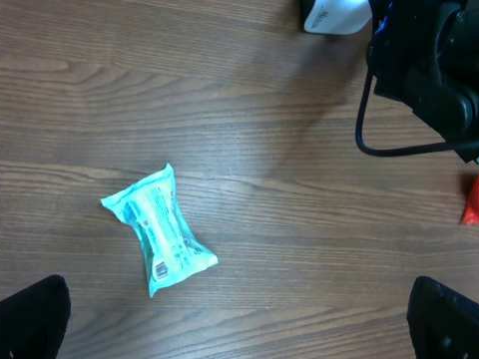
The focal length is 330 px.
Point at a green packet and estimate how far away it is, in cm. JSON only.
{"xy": [145, 205], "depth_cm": 35.0}
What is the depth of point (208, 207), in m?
0.398
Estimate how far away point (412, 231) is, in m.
0.459
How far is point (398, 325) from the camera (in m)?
0.440
